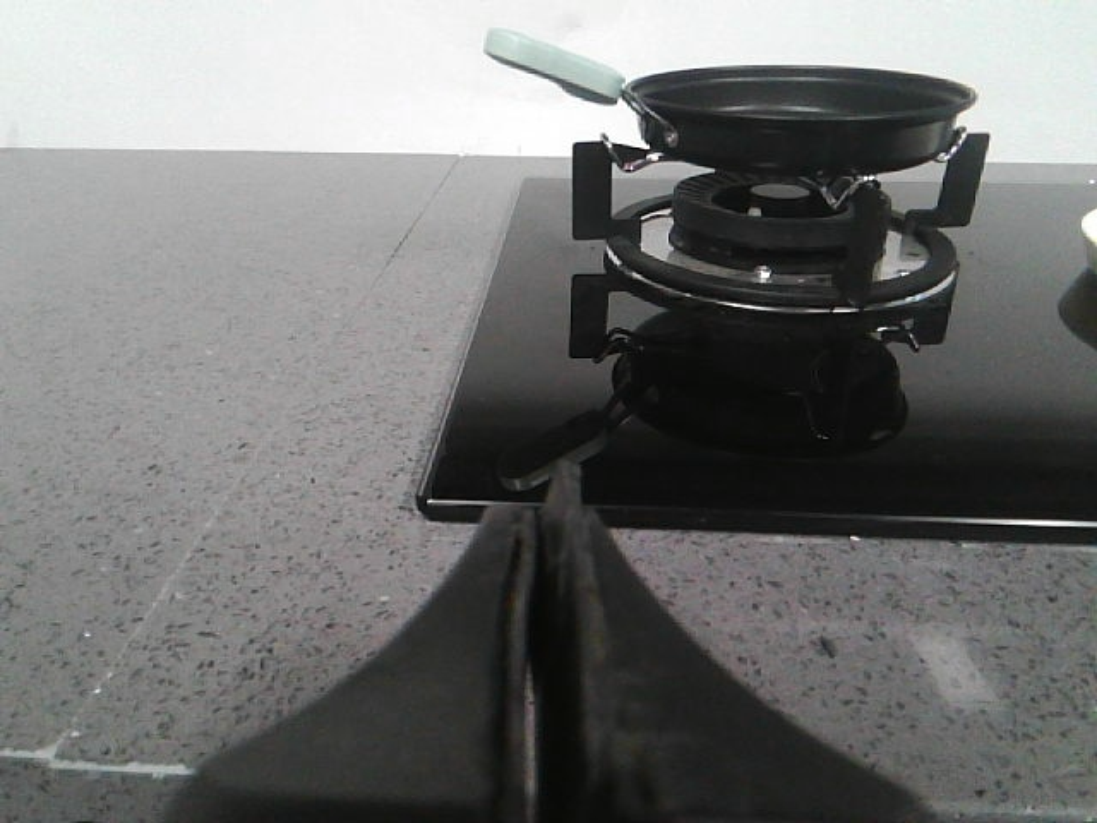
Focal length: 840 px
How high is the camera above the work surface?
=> approx. 14.8cm
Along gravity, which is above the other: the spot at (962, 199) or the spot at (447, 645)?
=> the spot at (447, 645)
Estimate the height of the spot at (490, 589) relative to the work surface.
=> approx. 8.4cm
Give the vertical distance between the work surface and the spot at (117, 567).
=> approx. 0.0cm
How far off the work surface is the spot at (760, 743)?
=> approx. 9.4cm
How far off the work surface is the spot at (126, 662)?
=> approx. 0.0cm
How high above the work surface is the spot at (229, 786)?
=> approx. 10.1cm
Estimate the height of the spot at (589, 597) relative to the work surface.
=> approx. 8.6cm
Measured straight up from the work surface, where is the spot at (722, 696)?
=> approx. 9.1cm
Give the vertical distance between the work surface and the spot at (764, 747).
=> approx. 9.5cm
